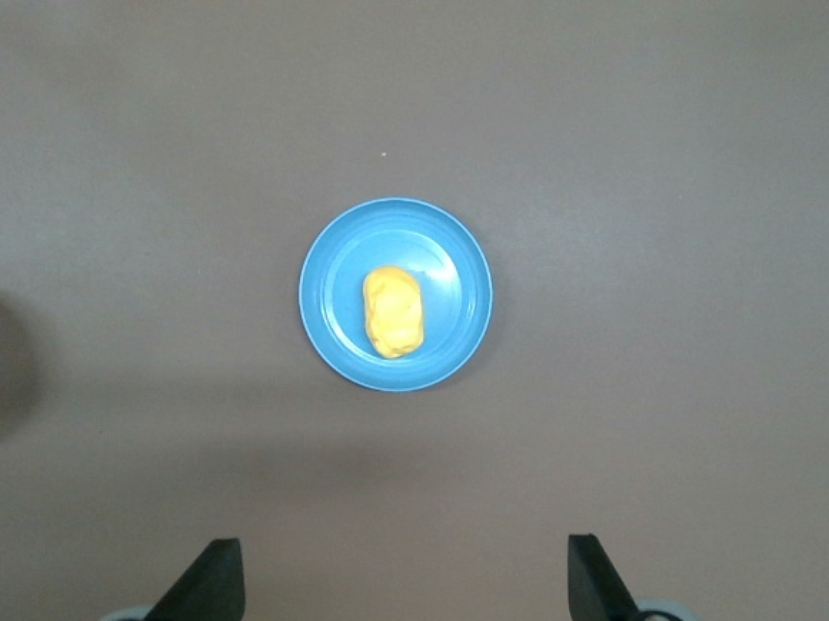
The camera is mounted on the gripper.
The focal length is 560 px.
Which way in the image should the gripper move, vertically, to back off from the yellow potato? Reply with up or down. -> down
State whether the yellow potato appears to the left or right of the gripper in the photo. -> left
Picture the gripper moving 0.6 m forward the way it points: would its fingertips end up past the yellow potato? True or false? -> True.
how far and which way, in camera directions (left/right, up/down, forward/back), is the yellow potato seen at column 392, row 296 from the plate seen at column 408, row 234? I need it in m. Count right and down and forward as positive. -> -0.013, 0.067, -0.037
